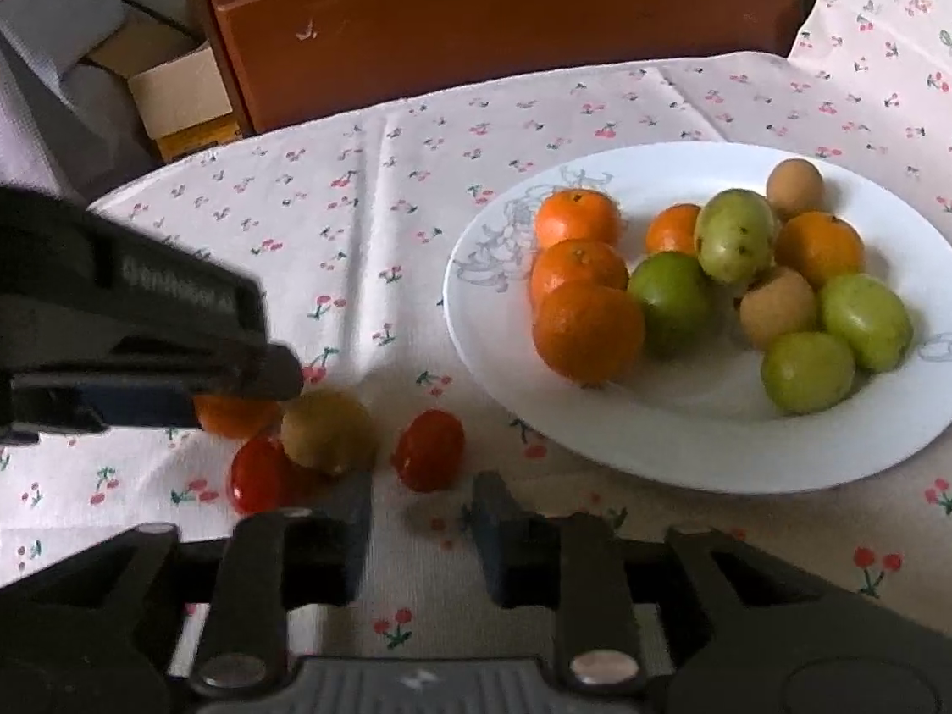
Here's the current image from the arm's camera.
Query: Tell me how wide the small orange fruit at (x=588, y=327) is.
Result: 3 cm.
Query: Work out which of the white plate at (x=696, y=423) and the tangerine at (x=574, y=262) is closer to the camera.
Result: The white plate.
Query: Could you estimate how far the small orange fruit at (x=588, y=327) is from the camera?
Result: 17 cm.
